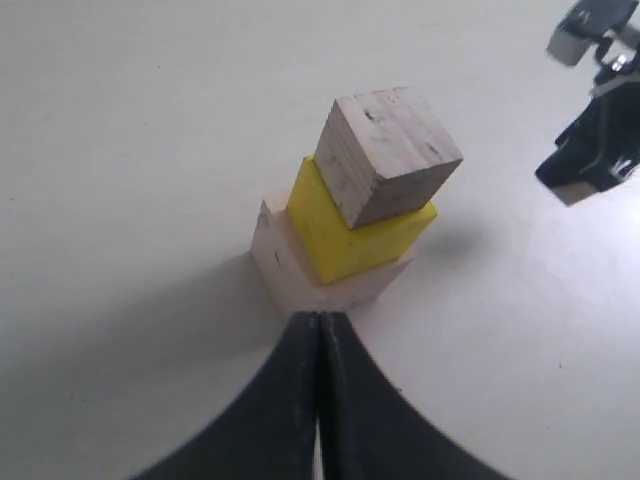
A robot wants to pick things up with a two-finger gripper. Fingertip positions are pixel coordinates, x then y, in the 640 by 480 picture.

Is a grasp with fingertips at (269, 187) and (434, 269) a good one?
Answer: No

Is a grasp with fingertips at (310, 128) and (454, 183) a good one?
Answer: Yes

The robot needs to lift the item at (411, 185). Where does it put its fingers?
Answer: [[308, 123], [458, 194]]

